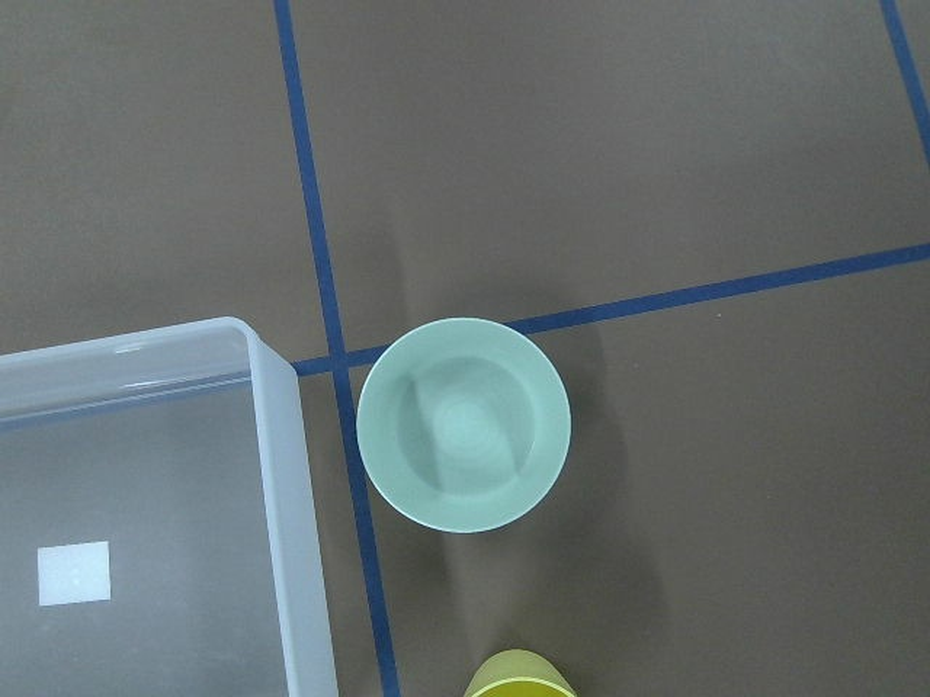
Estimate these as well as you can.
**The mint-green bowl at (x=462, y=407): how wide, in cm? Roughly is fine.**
It measures about 12 cm.

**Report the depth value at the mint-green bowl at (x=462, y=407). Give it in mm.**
The mint-green bowl at (x=462, y=407) sits about 420 mm away.

